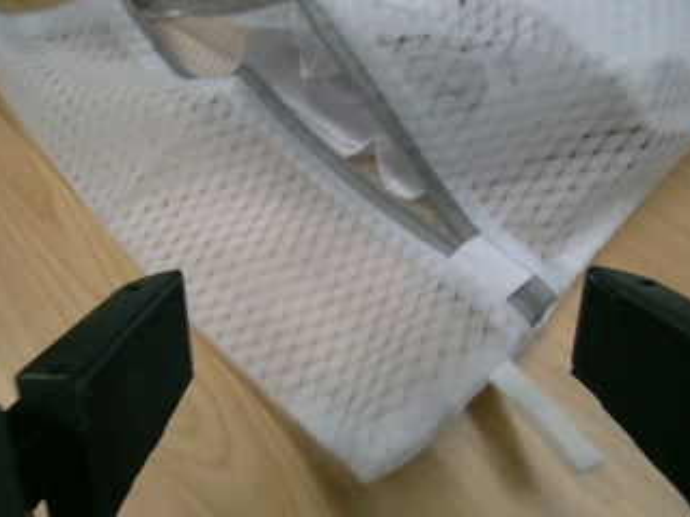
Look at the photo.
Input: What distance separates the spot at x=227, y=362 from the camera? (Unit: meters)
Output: 0.151 meters
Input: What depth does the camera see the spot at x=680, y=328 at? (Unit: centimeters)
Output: 7.1 centimeters
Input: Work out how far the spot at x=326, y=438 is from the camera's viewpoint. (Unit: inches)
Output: 5.4 inches
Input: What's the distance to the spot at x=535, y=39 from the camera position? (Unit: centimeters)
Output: 15.8 centimeters
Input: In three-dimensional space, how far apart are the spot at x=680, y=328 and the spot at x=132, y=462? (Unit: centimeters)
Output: 8.6 centimeters
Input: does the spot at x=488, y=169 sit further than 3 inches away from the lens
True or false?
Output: True
